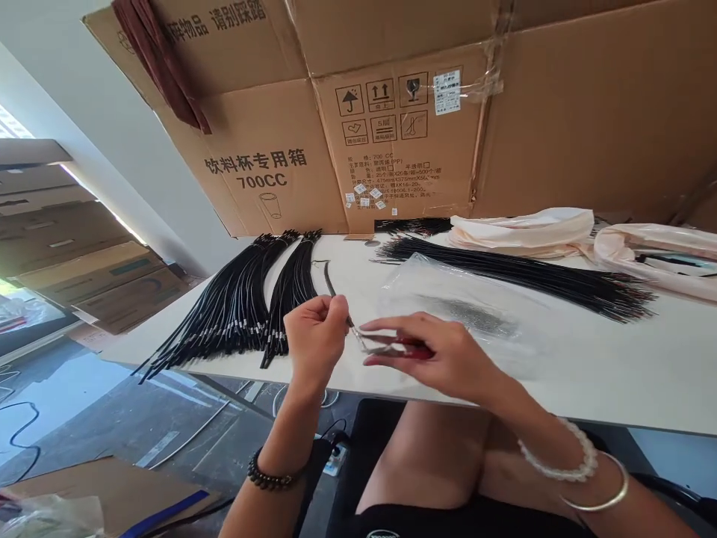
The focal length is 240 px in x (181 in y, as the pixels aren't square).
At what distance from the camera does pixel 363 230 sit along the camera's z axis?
79.0 centimetres

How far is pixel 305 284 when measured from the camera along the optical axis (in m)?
0.551

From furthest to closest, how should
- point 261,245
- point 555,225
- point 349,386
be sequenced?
point 261,245
point 555,225
point 349,386

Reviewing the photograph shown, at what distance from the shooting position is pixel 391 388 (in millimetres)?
310

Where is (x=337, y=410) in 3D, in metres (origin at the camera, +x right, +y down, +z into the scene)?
(-0.083, 0.748, 0.955)

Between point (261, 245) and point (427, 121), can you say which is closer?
point (427, 121)

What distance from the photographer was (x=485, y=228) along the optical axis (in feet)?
1.794

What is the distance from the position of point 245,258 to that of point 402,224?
0.511 metres

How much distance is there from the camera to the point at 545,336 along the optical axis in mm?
316

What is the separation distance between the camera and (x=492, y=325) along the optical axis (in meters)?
0.371

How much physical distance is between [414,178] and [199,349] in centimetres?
67.9

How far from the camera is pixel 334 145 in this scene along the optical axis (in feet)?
2.048

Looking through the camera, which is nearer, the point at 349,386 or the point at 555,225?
the point at 349,386

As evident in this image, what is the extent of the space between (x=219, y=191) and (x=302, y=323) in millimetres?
821

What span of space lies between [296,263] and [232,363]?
322 millimetres

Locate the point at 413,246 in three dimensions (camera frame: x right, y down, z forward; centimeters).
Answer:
(14.9, -8.3, 63.4)

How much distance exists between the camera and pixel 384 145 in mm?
590

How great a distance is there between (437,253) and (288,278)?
14.71 inches

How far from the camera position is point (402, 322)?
0.188m

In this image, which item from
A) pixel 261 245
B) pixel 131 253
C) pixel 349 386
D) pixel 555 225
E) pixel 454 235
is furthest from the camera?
pixel 131 253

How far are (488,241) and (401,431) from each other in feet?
1.718

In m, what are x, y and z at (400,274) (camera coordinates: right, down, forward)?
(0.074, 0.013, 0.406)

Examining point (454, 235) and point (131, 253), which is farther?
point (131, 253)
